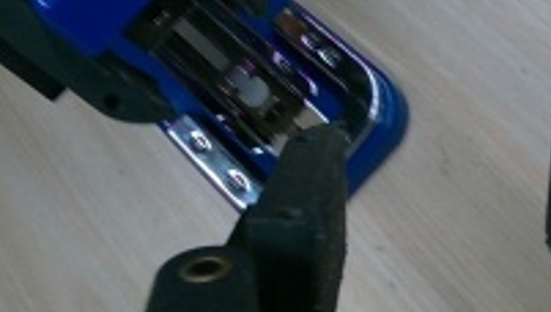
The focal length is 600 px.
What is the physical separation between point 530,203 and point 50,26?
119mm

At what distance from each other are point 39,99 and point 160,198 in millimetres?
61

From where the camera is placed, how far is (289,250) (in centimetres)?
6.9

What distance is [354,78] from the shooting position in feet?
0.536

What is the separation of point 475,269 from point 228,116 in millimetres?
77

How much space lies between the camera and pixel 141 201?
196mm

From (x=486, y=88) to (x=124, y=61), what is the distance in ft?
0.318

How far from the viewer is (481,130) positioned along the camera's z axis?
0.162 meters

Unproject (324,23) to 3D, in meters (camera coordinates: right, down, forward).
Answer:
(0.016, -0.042, 0.189)

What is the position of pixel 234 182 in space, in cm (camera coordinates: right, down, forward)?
(-1.0, 0.7, 17.1)

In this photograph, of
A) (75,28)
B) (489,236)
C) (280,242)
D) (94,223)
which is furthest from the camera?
(94,223)

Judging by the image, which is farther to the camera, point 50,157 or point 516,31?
point 50,157

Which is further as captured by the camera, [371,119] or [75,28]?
[371,119]

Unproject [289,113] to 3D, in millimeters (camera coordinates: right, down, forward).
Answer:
(4, -11, 162)

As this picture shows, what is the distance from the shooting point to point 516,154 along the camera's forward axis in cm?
15.6

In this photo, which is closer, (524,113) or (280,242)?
(280,242)

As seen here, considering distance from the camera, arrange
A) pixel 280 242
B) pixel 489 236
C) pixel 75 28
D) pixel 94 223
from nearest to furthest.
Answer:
pixel 280 242, pixel 75 28, pixel 489 236, pixel 94 223

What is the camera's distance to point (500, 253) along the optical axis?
15.1 centimetres

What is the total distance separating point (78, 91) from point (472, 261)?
10.3cm

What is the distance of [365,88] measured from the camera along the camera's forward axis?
0.161 m

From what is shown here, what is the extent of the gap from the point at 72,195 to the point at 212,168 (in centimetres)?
5.6

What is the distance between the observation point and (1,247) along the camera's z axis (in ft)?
0.689

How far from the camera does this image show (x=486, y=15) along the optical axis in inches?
6.69
